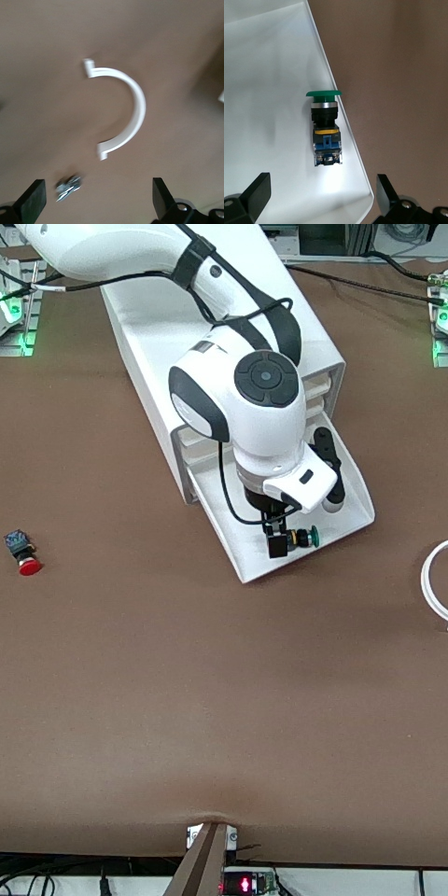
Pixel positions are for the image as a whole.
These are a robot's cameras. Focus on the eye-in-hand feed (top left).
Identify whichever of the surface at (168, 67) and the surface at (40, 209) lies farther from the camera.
The surface at (168, 67)

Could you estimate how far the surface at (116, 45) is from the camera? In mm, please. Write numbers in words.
Two hundred eighty-seven millimetres

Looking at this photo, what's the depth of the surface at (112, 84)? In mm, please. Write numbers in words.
Three hundred thirteen millimetres

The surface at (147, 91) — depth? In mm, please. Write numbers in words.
Three hundred forty-one millimetres

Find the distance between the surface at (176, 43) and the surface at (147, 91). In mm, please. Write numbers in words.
Ninety-seven millimetres

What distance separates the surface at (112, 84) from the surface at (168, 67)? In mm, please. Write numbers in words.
One hundred eleven millimetres

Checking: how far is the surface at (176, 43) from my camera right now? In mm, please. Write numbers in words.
Three hundred seventeen millimetres

